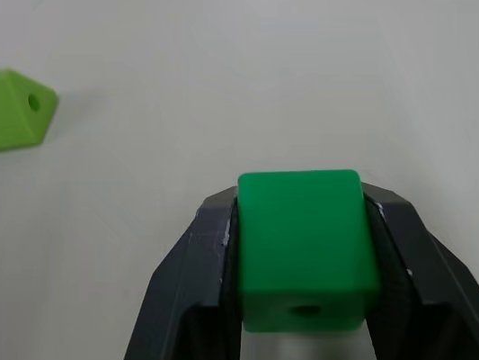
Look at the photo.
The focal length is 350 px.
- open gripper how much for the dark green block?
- ~2.7 centimetres.
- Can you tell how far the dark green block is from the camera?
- ~7.2 centimetres.
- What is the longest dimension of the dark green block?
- ~3.8 centimetres.
